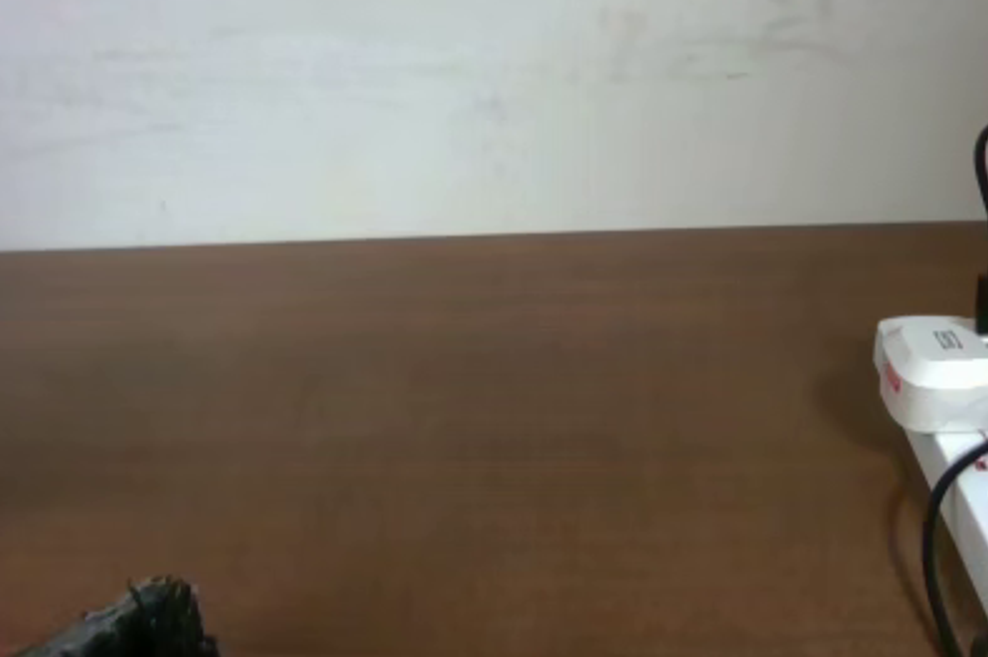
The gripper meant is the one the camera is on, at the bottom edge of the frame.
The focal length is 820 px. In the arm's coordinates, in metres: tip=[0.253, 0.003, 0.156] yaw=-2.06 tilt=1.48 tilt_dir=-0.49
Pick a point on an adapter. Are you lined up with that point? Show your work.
Adapter: at (966, 357)
Where the gripper would land if lowered vertically: below the image
Error right in the image ≈ 0.147 m
Error up in the image ≈ 0.227 m
Image right, in the arm's axes = (cos(yaw), sin(yaw)) = (cos(-2.06), sin(-2.06)) = (-0.470, -0.883)
Image up, in the arm's axes = (-sin(yaw), cos(yaw)) = (0.883, -0.470)
Move = error right * image right + error up * image up = 0.147 * (-0.470, -0.883) + 0.227 * (0.883, -0.470) = (0.131, -0.236) m
Target = tip + move = (0.253, 0.003) + (0.131, -0.236) = (0.384, -0.233) m
Length of the move = sqrt(0.131^2 + (-0.236)^2) = 0.270 m
Lined up (within 0.02 m)? 0.270 >= 0.02, so no
